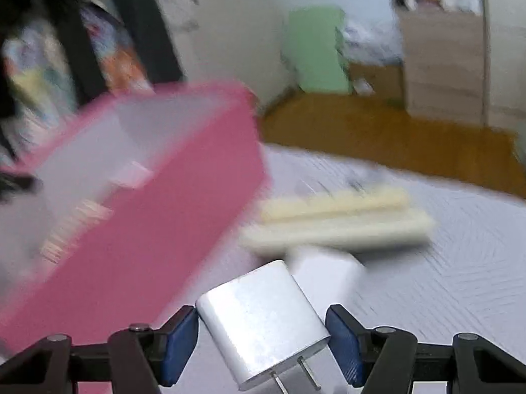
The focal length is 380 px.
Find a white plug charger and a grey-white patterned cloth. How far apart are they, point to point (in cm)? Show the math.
White plug charger: pixel (260, 323), depth ≈ 13.0 cm
Grey-white patterned cloth: pixel (457, 273), depth ≈ 25.8 cm
Difference across the image ≈ 15.0 cm
Depth difference = 25.8 − 13.0 = 12.8 cm
Distance = √(difference across the image² + depth difference²) = √(15.0² + 12.8²) = 19.7 cm
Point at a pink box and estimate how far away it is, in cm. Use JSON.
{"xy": [144, 232], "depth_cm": 24.0}
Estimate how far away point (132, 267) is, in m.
0.234
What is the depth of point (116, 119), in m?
0.431
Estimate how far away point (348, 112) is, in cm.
211.3
